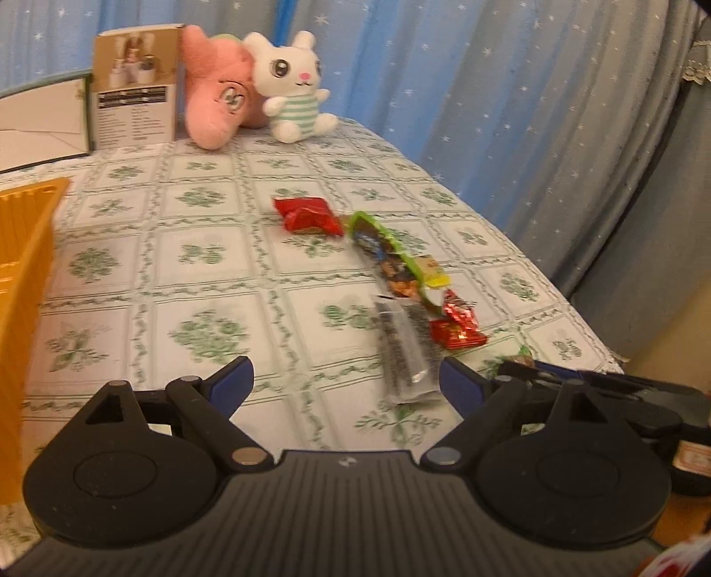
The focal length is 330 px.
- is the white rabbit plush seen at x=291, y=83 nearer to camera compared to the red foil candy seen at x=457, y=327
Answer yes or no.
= No
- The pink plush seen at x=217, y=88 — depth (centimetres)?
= 40.0
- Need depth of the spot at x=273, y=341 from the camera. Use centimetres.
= 21.3
